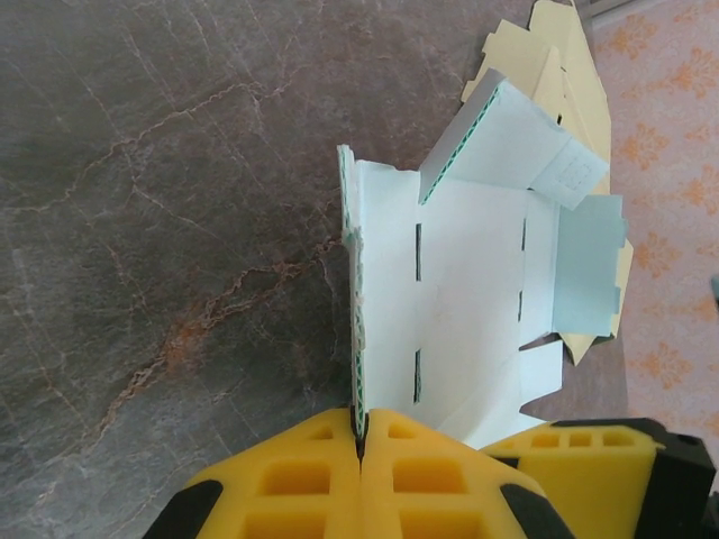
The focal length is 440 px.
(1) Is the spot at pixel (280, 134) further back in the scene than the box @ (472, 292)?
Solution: No.
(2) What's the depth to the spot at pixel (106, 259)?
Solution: Its depth is about 11.4 centimeters.
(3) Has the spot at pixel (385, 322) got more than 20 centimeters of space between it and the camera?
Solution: No.
